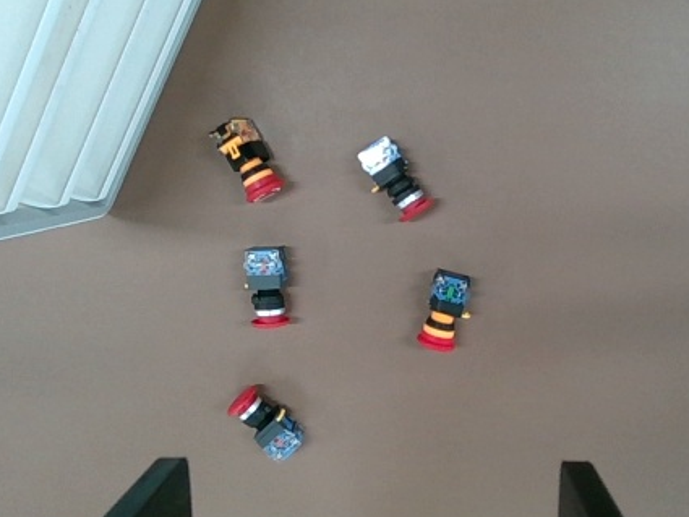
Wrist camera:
Q1. I'm wondering how far the spot at (85, 384) is from the spot at (368, 485).
1: 18.9 cm
2: 11.3 cm
3: 53.2 cm
4: 31.7 cm
A1. 4: 31.7 cm

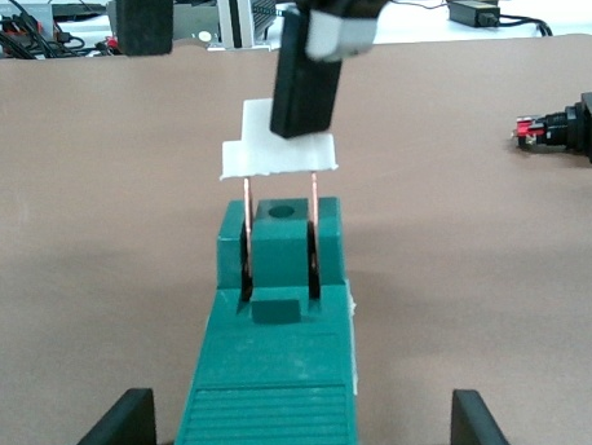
Q2. I'm wondering how far the load switch near (272, 400) is from the spot at (429, 189).
1: 13.1 cm
2: 19.5 cm
3: 8.8 cm
4: 5.9 cm
A2. 2: 19.5 cm

